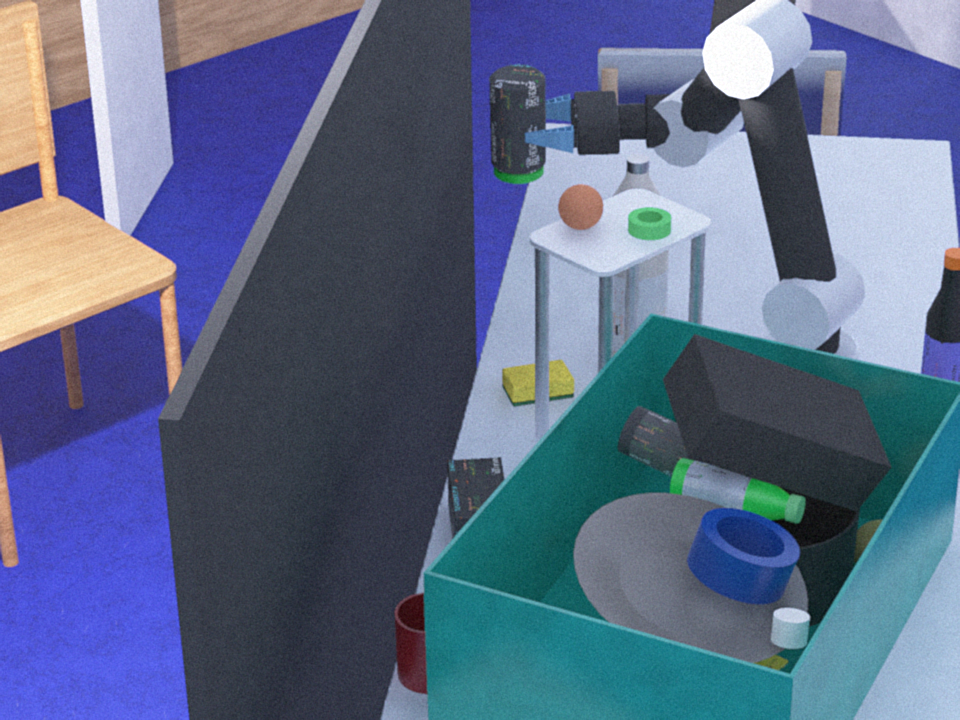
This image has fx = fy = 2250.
How far back from the lens is pixel x=657, y=377?
A. 9.2 ft
B. 1.7 ft
C. 3.0 ft
D. 5.2 ft
A.
depth check: the box at pixel x=775, y=423 vs the jar at pixel x=516, y=119, which is farther
A. the jar
B. the box
A.
Pixel x=407, y=588 vs pixel x=503, y=660, which is nearer the lens?
A. pixel x=503, y=660
B. pixel x=407, y=588
A.
For this image, is the camera closer to pixel x=534, y=527 or not, when compared with the sponge at pixel x=525, y=383?
A. Yes
B. No
A.
If I'm looking through this camera, how far away is pixel x=400, y=501?
A. 5.0 ft
B. 10.8 ft
B.
What's the camera's distance to the ball at pixel x=580, y=207?
A. 9.1 ft
B. 12.8 ft
A.
